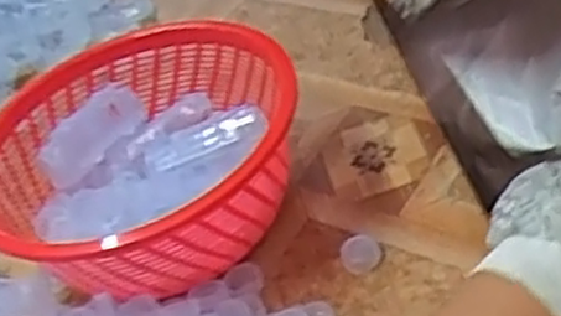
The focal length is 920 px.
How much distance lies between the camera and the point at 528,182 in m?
0.343

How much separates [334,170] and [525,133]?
0.853 ft

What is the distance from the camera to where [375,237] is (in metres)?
0.489

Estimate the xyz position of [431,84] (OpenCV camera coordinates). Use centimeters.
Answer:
(13.1, -6.3, 79.5)

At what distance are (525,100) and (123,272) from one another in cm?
41.1

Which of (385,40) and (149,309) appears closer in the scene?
(149,309)

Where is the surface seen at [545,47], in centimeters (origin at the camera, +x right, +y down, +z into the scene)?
(21.6, -9.0, 74.4)

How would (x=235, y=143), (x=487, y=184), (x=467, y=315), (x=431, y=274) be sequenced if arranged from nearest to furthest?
1. (x=467, y=315)
2. (x=431, y=274)
3. (x=235, y=143)
4. (x=487, y=184)

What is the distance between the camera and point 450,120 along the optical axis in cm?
78.3

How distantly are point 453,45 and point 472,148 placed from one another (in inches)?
3.60

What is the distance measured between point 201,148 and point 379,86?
0.133 m

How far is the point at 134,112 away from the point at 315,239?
5.42 inches

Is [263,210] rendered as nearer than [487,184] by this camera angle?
Yes

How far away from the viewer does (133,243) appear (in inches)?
16.94

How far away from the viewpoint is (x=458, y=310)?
1.044 feet

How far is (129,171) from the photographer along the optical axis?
21.07 inches

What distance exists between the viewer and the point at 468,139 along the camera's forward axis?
0.777m

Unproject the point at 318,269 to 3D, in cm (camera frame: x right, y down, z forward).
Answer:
(2.0, 5.9, 48.7)

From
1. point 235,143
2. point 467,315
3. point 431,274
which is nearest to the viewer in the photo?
point 467,315

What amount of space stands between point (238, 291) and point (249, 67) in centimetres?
13.6

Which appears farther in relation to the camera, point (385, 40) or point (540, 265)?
point (385, 40)

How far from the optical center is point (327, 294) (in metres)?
0.472

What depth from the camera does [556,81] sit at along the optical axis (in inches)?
27.99
